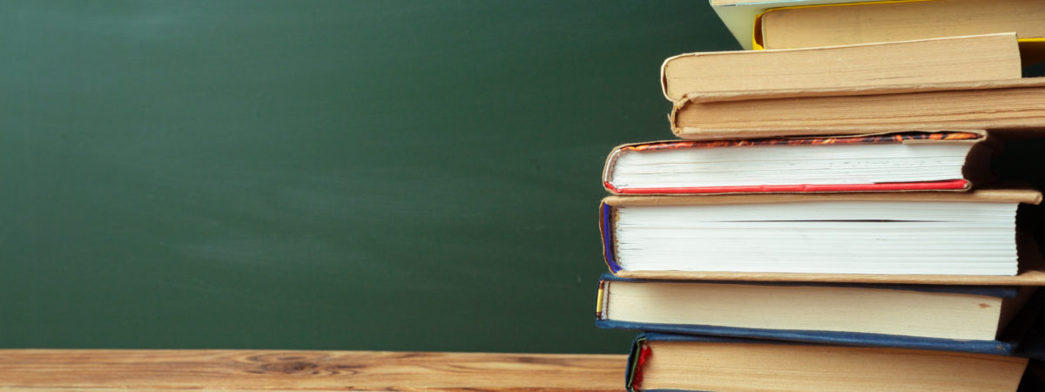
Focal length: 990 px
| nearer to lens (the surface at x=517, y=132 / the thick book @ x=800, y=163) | thick book @ x=800, y=163 |
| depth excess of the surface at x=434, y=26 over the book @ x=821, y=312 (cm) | 12.8 |
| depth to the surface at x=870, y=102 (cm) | 33.2 |
